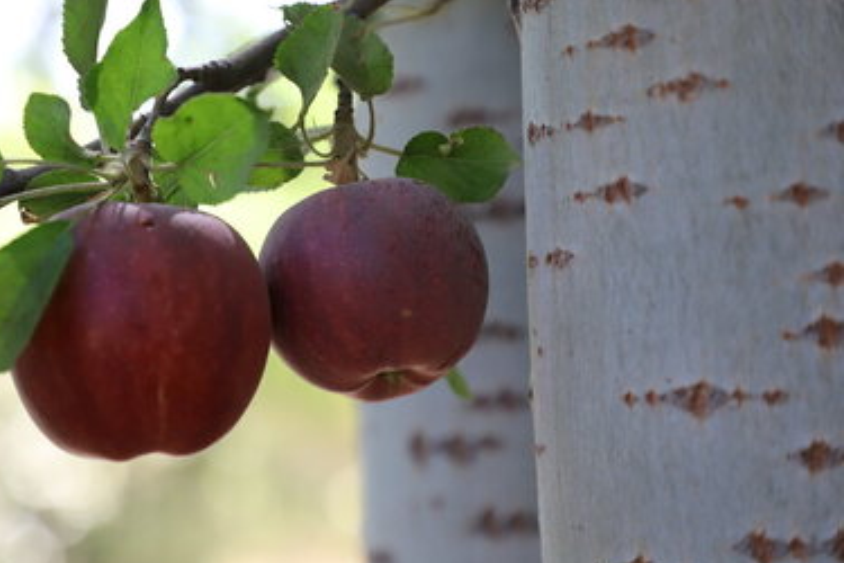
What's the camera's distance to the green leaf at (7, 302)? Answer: 63.1 cm
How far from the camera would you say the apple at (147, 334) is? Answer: 65.6 cm
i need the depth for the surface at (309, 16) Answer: 69.1 cm
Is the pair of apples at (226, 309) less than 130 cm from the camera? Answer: Yes
